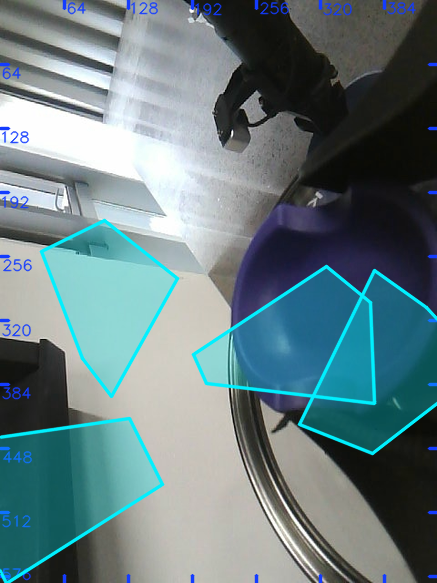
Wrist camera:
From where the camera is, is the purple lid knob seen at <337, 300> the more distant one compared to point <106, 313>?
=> No.
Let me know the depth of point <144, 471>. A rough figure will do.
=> Around 39 centimeters.
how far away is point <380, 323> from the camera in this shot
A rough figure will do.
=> Around 10 centimeters.
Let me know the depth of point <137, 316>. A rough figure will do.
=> Around 63 centimeters.
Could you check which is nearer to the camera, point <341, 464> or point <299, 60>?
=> Point <341, 464>.
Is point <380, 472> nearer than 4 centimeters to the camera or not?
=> No.
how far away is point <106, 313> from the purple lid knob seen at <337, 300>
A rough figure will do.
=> Around 53 centimeters.
